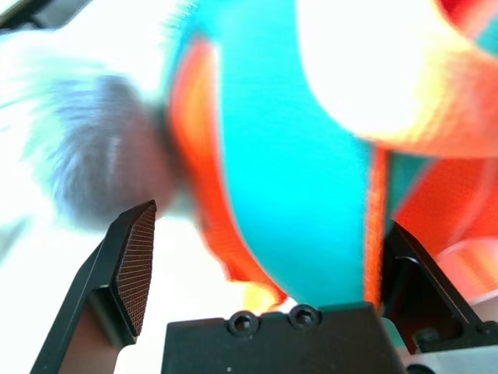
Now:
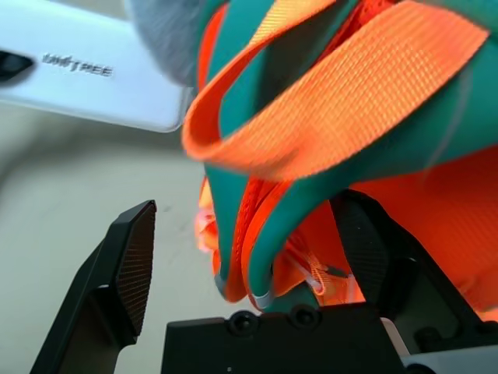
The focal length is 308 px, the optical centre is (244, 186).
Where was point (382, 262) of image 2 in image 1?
on the gripper
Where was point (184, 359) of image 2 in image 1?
on the gripper
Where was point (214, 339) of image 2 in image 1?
on the gripper
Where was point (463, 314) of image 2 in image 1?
on the gripper
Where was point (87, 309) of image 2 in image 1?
on the gripper
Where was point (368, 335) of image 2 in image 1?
on the gripper
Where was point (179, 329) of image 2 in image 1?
on the gripper
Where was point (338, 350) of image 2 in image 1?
on the gripper
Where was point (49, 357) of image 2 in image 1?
on the gripper
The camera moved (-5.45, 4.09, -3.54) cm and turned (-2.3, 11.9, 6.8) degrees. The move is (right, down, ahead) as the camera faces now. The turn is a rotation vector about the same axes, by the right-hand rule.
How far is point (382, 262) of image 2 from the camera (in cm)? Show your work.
Same point in image 1: it moves with the camera, so can't triangulate
Estimated depth ≈ 8.8 cm
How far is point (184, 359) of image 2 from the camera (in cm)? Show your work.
Same point in image 1: it moves with the camera, so can't triangulate
Estimated depth ≈ 6.1 cm
